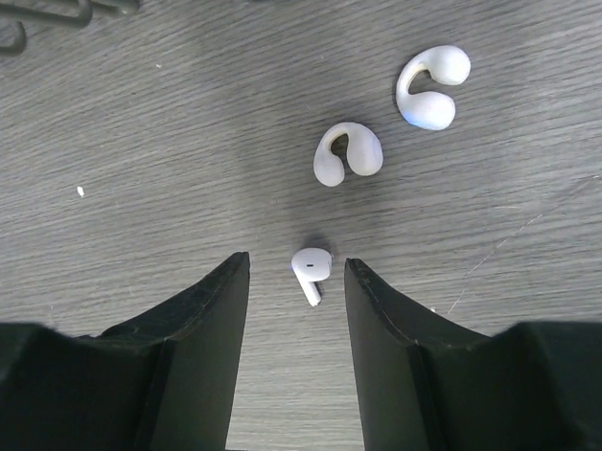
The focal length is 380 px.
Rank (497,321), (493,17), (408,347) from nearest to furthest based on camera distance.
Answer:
(408,347) → (493,17) → (497,321)

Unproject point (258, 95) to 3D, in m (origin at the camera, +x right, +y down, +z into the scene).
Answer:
(-0.017, -0.053, 0.152)

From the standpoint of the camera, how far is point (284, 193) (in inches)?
6.55

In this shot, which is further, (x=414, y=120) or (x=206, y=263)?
(x=206, y=263)

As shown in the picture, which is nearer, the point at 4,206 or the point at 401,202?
the point at 401,202

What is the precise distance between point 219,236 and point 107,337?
0.116 m

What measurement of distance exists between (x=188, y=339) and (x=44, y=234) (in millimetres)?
187

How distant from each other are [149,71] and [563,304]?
0.660 ft

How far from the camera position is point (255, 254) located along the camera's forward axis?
7.18 inches

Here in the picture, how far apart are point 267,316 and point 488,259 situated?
10.9 cm

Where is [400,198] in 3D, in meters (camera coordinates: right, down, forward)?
(0.041, -0.011, 0.155)

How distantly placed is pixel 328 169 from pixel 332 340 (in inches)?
3.65

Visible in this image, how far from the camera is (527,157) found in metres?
0.137

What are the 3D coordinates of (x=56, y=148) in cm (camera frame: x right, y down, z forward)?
(-12.2, -3.8, 18.6)

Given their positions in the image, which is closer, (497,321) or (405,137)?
(405,137)

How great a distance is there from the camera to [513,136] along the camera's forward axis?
0.445ft

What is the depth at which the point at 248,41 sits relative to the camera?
0.144 meters

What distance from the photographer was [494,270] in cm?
15.7

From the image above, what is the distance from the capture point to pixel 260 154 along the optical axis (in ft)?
0.530

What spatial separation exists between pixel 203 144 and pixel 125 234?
0.071 m

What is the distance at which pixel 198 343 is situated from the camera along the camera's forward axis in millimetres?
78

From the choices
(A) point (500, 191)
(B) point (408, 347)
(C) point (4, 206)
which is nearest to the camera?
(B) point (408, 347)

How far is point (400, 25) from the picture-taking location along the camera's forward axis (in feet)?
0.428
